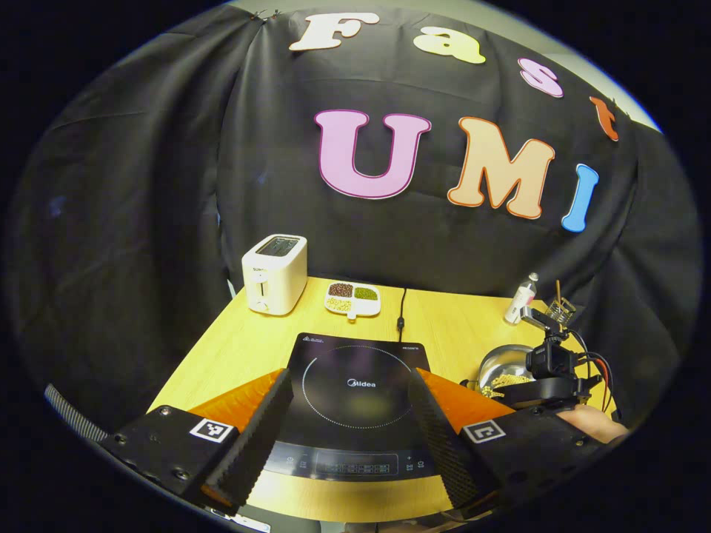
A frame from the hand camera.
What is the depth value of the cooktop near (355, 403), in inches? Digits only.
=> 12.2
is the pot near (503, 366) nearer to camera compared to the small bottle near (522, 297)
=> yes
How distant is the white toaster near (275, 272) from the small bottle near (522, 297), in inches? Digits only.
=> 26.4
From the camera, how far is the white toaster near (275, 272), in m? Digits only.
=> 0.503
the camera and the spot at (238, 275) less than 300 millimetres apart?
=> no
